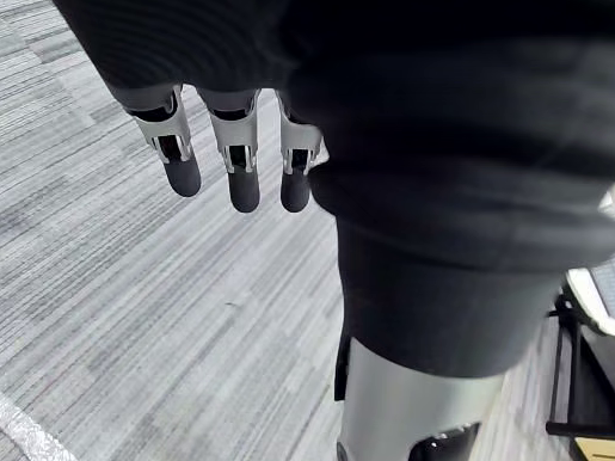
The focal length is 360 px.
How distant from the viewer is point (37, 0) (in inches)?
26.78

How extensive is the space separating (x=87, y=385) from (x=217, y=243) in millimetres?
319

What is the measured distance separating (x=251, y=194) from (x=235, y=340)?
539 millimetres

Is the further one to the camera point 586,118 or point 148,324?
point 148,324

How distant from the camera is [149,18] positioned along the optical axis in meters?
0.070

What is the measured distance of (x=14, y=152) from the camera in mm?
577

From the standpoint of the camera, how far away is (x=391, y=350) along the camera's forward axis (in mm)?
67

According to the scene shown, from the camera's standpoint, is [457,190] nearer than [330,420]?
Yes

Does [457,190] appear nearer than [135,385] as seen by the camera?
Yes

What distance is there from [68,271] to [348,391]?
0.611 meters

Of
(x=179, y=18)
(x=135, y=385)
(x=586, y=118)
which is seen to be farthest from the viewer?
(x=135, y=385)

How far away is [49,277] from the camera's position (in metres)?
0.542

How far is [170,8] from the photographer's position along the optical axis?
0.066 metres

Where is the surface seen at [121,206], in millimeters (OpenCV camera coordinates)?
(-327, -41, 639)

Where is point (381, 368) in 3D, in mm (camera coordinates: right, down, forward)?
(15, 27, 70)

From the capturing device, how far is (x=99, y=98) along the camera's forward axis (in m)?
0.683

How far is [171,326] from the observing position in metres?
0.617

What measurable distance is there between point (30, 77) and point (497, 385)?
0.805 m

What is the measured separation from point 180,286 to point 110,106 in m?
0.359

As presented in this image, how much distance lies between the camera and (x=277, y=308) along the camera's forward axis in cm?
76.2

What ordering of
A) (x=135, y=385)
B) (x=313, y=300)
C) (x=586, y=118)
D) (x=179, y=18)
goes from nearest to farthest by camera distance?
1. (x=586, y=118)
2. (x=179, y=18)
3. (x=135, y=385)
4. (x=313, y=300)

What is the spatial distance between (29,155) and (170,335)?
0.364 metres

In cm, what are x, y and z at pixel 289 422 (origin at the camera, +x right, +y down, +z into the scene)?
(-3.6, 38.2, 69.4)
